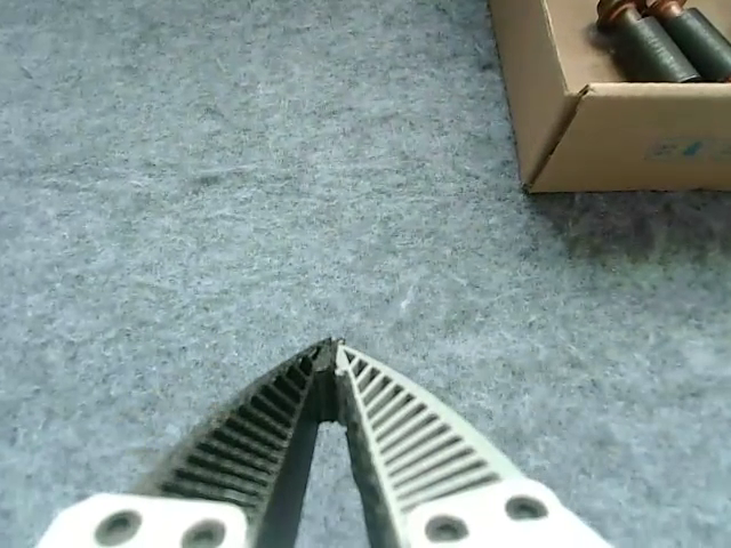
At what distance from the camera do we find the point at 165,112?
0.695 feet

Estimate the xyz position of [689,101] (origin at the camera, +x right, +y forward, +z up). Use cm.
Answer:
(9.3, 14.8, 5.0)

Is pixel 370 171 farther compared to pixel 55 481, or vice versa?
pixel 370 171

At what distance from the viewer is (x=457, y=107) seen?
0.213 metres

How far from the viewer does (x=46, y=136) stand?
0.207 meters

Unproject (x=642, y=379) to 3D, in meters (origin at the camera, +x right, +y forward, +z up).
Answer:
(0.089, 0.167, -0.034)

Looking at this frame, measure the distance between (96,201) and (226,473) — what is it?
146 mm

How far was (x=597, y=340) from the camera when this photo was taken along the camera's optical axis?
17.2 centimetres

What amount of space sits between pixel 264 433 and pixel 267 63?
177mm

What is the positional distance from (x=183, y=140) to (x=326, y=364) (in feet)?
0.426

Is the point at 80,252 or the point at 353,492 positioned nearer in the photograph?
the point at 353,492

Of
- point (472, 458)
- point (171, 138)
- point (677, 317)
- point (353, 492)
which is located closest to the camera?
point (472, 458)

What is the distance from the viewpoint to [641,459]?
0.515ft

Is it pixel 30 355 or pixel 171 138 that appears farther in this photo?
pixel 171 138

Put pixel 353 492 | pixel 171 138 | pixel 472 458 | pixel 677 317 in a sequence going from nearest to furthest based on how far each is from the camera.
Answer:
pixel 472 458, pixel 353 492, pixel 677 317, pixel 171 138

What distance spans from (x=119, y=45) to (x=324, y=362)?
18.9cm

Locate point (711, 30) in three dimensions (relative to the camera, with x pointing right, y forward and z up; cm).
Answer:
(13.8, 20.4, 9.8)

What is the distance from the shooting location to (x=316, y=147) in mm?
204

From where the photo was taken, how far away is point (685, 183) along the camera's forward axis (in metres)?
0.189

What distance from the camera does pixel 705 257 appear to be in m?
0.184

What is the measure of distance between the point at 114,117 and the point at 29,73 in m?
0.049

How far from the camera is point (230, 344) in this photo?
0.172 meters
